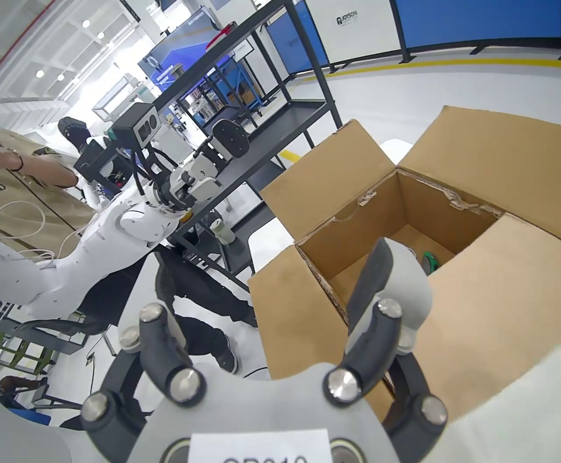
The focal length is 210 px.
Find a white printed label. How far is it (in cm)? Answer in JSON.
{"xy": [291, 446], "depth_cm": 5.3}
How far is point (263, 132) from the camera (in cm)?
98.0
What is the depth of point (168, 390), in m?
0.061
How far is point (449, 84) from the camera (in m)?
1.599
